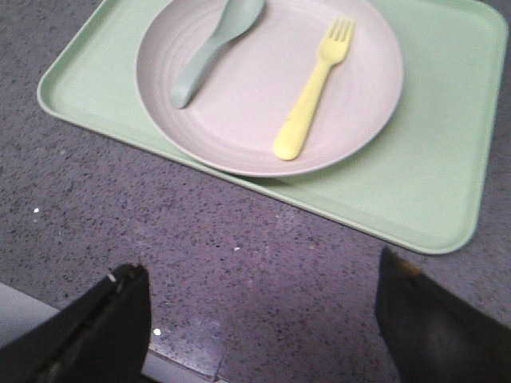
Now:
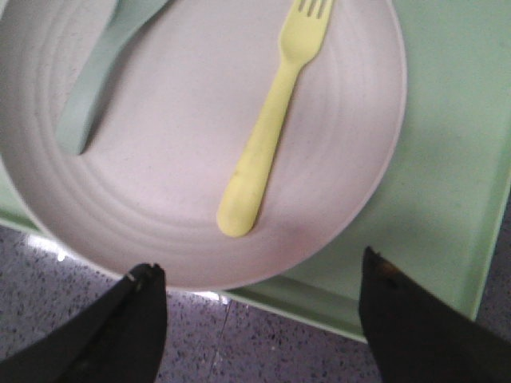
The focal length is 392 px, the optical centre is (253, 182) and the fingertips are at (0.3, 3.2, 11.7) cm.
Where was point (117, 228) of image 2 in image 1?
[205, 151]
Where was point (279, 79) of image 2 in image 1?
[316, 70]
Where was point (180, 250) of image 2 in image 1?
[246, 165]
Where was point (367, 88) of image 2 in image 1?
[377, 80]
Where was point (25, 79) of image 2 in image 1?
[155, 64]
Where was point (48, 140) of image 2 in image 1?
[164, 97]
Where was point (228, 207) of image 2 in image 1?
[281, 139]
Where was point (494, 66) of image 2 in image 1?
[469, 76]
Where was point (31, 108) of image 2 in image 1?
[156, 79]
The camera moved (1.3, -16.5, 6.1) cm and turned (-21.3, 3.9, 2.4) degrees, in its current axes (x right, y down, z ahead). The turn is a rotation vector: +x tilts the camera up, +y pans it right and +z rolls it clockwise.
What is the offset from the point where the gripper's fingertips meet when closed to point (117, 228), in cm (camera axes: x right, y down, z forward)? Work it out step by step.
In image 1: (205, 151)
Lens distortion: small
Corrected for the turn = (205, 151) rotated by (21.3, -3.9, -2.4) degrees = (166, -6)
Shift in y = -6 − 228 = -234 px
Pixels from centre = -6 − 182 = -188 px
Depth = (focal length × move down − pixels from centre × move ahead) ÷ shift = (392 × (-16.5) − (-188) × 6.1) ÷ (-234) = (-6468 − (-1146.8)) ÷ (-234) = -5321.2 ÷ (-234) = 22.7 cm
Right of the camera = (x − centre x) × depth ÷ focal length = (117 − 253) × 22.7 ÷ 392 = -7.9 cm
Down from the camera = (y − centre y) × depth ÷ focal length = (228 − 182) × 22.7 ÷ 392 = 2.7 cm
From the fingertips = (right, down, depth) − fingertips = (-7.9, 2.7, 22.7) − (0.3, 3.2, 11.7) = (-8.2, -0.5, 11.0) cm
Between the fingers? no
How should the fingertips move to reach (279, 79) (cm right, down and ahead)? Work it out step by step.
In image 1: (316, 70)
Lens distortion: small
Corrected for the turn = (316, 70) rotated by (21.3, -3.9, -2.4) degrees = (290, -117)
Shift in y = -117 − 79 = -196 px
Pixels from centre = -117 − 182 = -299 px
Depth = (focal length × move down − pixels from centre × move ahead) ÷ shift = (392 × (-16.5) − (-299) × 6.1) ÷ (-196) = (-6468 − (-1823.9)) ÷ (-196) = -4644.1 ÷ (-196) = 23.7 cm
Right of the camera = (x − centre x) × depth ÷ focal length = (279 − 253) × 23.7 ÷ 392 = 1.6 cm
Down from the camera = (y − centre y) × depth ÷ focal length = (79 − 182) × 23.7 ÷ 392 = -6.2 cm
From the fingertips = (right, down, depth) − fingertips = (1.6, -6.2, 23.7) − (0.3, 3.2, 11.7) = (1.3, -9.4, 12.0) cm
Between the fingers? no
